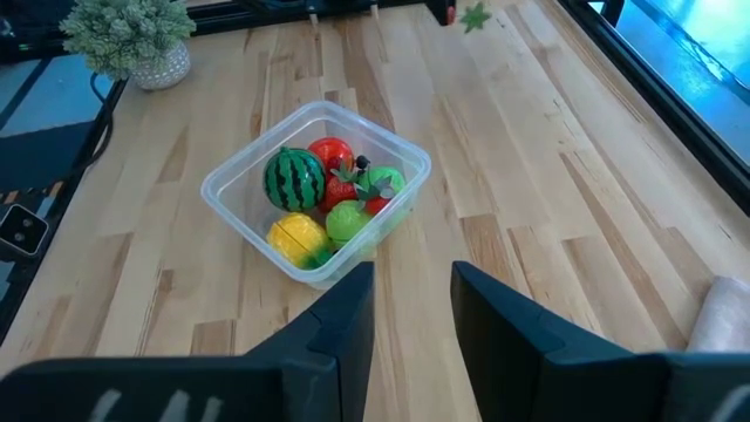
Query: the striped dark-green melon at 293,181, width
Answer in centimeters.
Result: 5.8 cm, roughly.
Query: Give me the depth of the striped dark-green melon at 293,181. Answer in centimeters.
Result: That's 36.8 cm.
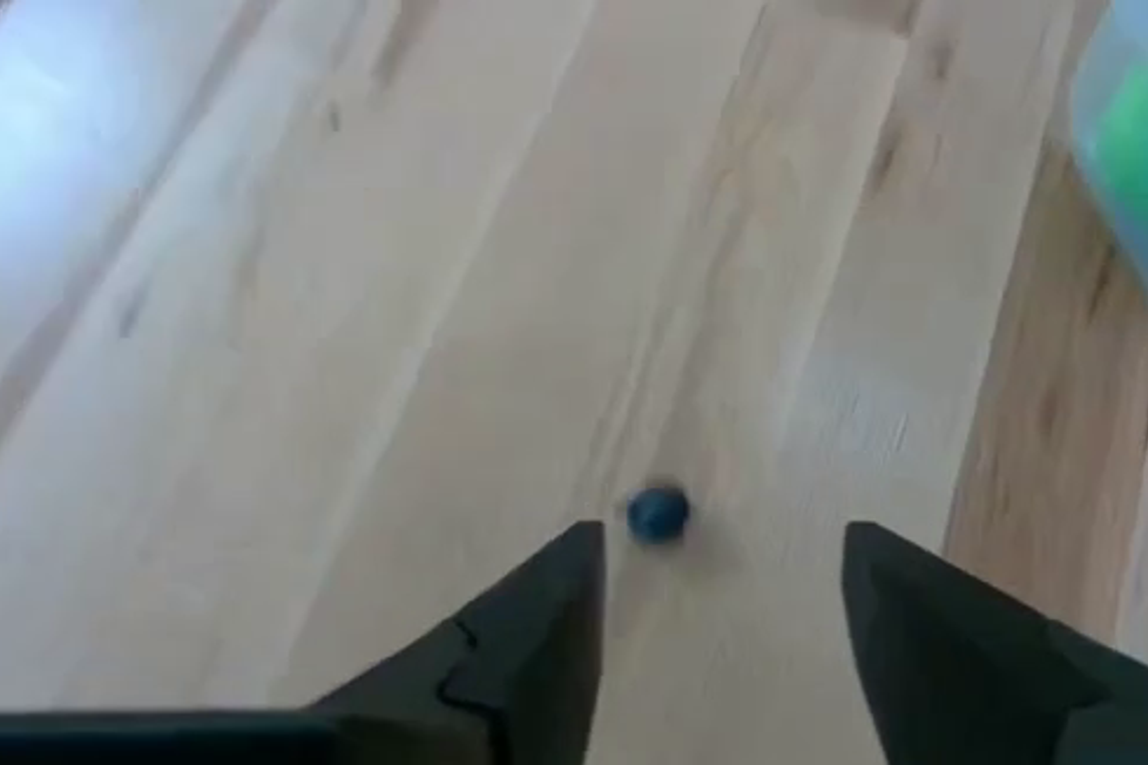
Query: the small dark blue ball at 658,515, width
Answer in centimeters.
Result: 1.5 cm, roughly.
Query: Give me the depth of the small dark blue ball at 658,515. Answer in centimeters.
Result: That's 17.4 cm.
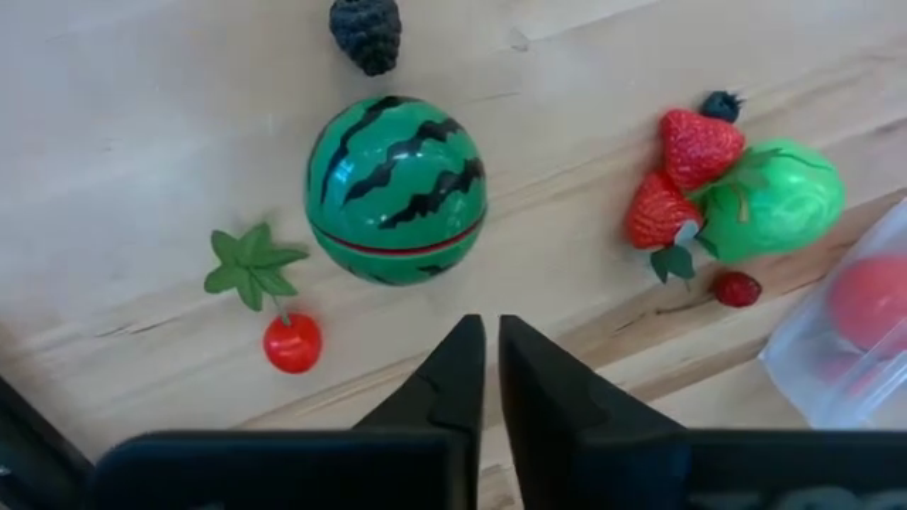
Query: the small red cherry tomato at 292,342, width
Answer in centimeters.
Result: 2.4 cm, roughly.
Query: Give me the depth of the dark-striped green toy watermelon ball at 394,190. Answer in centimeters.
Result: That's 13.1 cm.
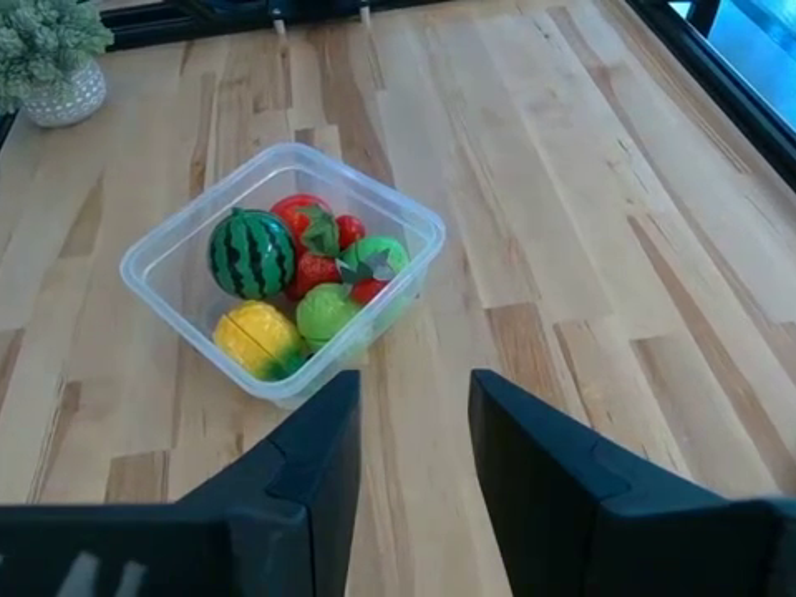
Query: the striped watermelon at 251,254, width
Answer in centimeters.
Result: 5.7 cm, roughly.
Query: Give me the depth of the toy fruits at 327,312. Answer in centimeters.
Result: That's 35.2 cm.
